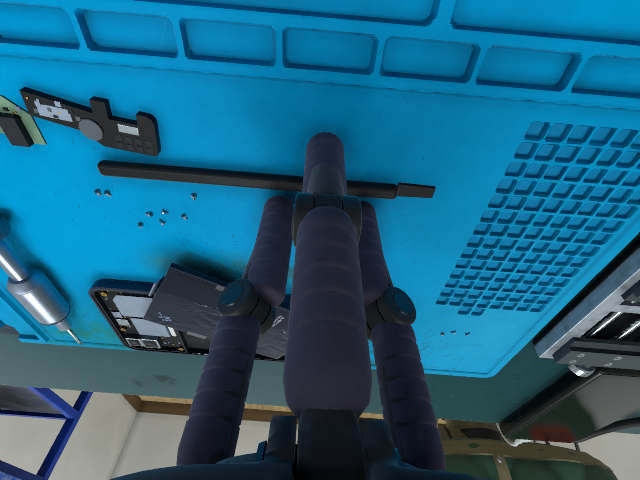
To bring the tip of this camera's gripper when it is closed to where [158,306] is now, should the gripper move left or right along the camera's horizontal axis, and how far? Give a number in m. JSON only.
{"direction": "left", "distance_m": 0.092}

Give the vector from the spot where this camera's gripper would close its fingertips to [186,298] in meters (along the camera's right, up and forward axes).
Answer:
(-0.072, -0.043, 0.050)

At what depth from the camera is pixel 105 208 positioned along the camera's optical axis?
153mm

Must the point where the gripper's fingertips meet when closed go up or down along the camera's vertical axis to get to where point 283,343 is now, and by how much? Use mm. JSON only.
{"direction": "down", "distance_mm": 79}

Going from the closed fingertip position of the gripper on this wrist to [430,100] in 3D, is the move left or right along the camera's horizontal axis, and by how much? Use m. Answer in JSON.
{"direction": "right", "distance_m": 0.036}

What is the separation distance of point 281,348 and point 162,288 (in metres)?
0.09

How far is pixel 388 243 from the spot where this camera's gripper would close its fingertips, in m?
0.05

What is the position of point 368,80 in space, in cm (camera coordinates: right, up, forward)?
(1.5, 5.0, 10.6)

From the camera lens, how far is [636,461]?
1577 millimetres

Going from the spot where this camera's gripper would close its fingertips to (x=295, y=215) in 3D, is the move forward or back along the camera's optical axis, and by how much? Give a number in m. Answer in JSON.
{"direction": "back", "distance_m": 0.052}

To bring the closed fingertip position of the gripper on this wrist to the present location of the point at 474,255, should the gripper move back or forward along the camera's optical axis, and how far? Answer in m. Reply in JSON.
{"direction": "forward", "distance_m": 0.033}

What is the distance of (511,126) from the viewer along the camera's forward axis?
11.7 centimetres

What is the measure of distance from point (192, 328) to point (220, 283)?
57mm

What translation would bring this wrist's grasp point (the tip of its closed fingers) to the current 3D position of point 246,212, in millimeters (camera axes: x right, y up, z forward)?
(-33, 0, 20)

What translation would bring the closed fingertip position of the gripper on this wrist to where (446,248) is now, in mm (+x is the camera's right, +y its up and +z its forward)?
(60, -16, 30)

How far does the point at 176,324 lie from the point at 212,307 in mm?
36

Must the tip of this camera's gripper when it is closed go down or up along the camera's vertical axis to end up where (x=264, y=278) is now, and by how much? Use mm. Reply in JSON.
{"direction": "down", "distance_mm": 24}

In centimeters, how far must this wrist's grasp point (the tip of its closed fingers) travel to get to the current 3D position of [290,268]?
5.6

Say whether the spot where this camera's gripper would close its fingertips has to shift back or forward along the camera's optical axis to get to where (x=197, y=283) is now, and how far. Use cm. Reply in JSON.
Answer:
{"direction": "forward", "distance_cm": 3.9}

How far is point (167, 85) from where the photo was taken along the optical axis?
0.11 metres
